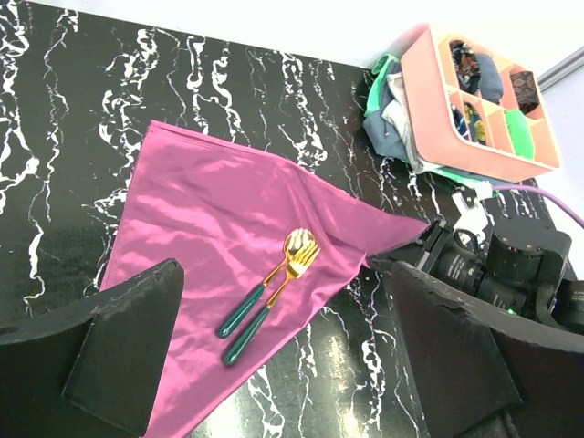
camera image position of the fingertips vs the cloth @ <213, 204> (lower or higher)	Lower
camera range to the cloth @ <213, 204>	47.0 centimetres
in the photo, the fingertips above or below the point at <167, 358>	Above
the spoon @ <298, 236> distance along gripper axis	22.7 centimetres
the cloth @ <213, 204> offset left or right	Left by 10.4 centimetres
